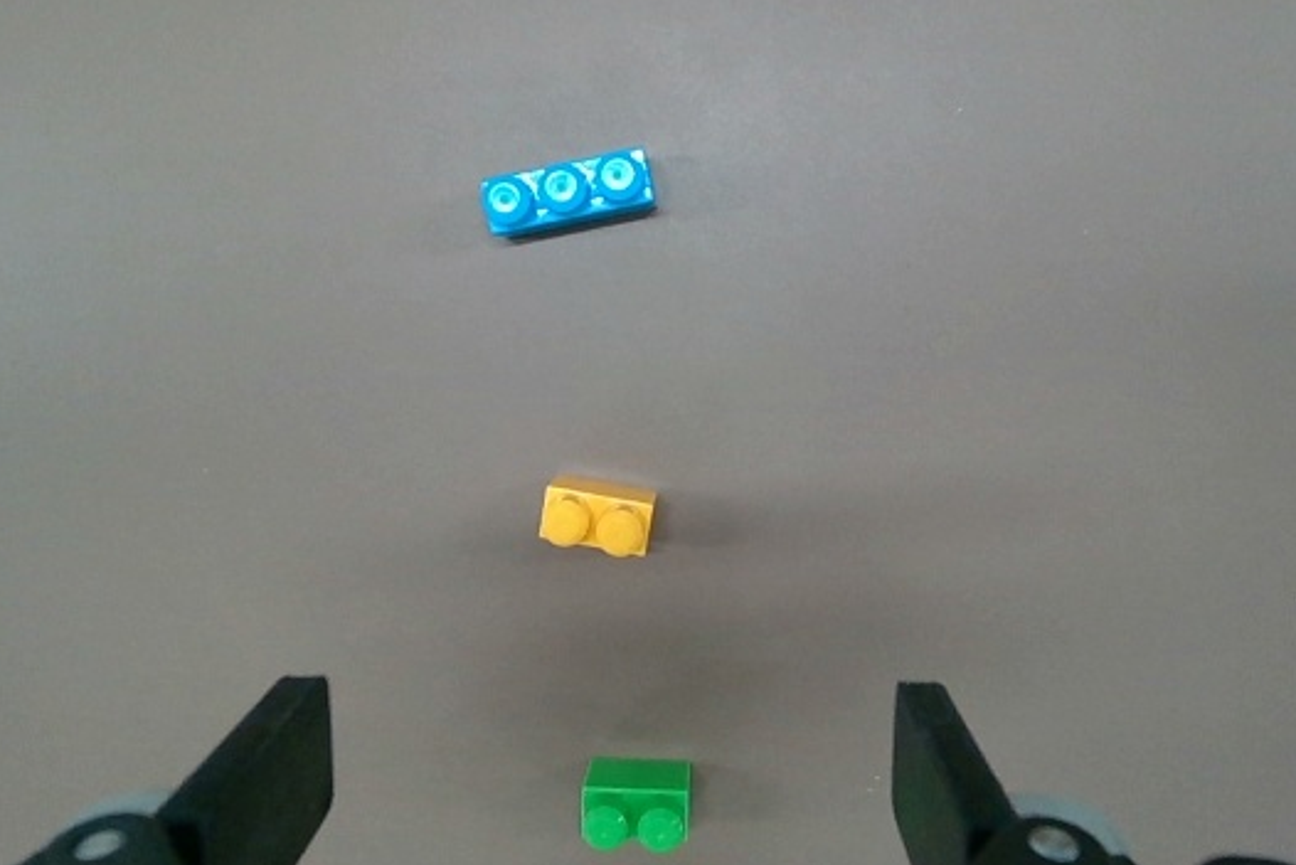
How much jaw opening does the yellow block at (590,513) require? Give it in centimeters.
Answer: 3.6 cm
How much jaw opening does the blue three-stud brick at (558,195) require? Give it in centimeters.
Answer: 3.6 cm
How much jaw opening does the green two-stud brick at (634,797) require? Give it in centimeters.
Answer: 4.4 cm
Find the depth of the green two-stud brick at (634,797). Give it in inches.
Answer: 21.8 in
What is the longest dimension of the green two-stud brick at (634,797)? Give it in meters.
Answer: 0.062 m
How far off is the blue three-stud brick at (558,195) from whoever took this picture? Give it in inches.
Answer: 21.0 in
